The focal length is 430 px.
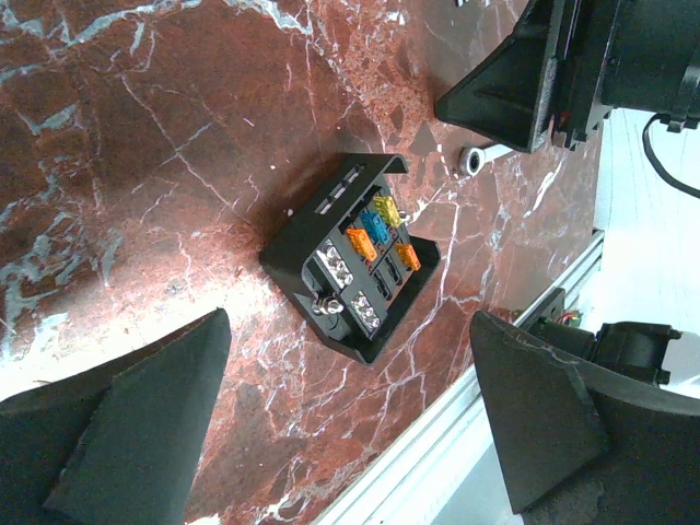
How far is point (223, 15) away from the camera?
173 millimetres

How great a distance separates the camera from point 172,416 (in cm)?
10.9

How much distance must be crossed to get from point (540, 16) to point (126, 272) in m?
0.23

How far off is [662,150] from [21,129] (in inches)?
28.01

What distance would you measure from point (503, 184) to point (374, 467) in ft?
0.87

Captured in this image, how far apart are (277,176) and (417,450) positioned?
0.27m

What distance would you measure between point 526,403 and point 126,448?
0.296 ft

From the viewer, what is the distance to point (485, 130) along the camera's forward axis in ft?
0.87

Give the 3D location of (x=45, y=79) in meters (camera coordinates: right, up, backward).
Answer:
(-0.098, 0.059, -0.135)

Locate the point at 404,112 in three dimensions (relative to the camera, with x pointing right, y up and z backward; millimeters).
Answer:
(33, 95, -268)

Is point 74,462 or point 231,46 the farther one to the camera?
point 231,46

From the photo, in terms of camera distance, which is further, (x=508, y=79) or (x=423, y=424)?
(x=423, y=424)

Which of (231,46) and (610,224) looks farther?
(610,224)

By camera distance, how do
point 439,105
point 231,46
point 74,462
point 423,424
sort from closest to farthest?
point 74,462 → point 231,46 → point 439,105 → point 423,424

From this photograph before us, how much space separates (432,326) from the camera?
0.35m

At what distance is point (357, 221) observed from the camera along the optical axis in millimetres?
218

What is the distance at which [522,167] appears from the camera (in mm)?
413

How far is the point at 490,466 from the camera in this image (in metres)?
0.46

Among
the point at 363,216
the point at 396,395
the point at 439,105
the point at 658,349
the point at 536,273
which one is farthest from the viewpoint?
the point at 536,273

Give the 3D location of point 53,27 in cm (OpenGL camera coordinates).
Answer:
(-9.4, 7.5, -13.4)

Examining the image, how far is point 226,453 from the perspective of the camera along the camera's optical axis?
21.7 cm

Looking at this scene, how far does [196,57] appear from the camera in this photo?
168 millimetres

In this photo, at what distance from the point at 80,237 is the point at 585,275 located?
682 millimetres
